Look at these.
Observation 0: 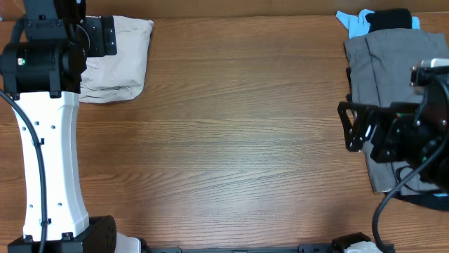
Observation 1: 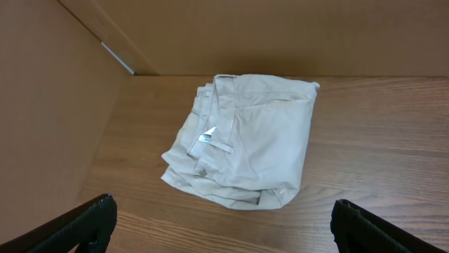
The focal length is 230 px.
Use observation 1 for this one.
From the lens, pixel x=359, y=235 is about 77 mm away.
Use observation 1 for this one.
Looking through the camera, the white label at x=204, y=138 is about 482 mm away.
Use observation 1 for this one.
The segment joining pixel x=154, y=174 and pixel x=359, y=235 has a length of 517 mm.
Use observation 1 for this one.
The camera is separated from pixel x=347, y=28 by 392 mm.
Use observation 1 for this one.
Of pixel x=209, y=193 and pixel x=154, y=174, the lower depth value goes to pixel x=209, y=193.
